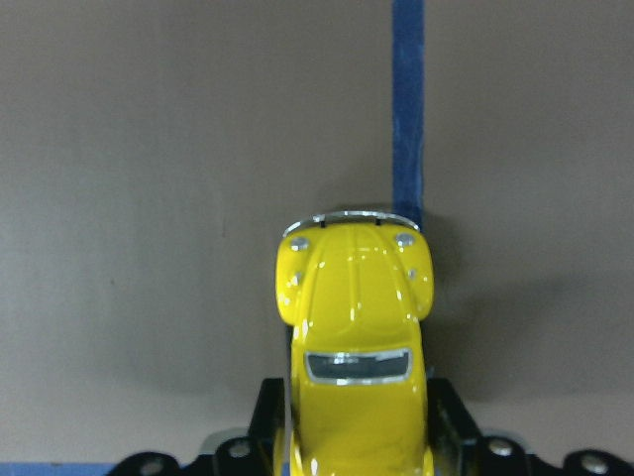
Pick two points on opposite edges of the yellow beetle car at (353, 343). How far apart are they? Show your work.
Real size ≈ 3.7 cm
Edge pixels: (291, 343), (420, 343)
Size in the image = 420 − 291 = 129 px
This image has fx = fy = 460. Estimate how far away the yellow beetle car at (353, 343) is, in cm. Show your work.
Depth = focal length × real size / size in the image = 460 × 3.7 / 129 = 13.2 cm
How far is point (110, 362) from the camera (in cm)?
16.4
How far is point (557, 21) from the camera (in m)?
0.147
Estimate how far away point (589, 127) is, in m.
0.151
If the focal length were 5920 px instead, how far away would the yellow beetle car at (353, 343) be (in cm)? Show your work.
Depth = focal length × real size / size in the image = 5920 × 3.7 / 129 = 169.8 cm
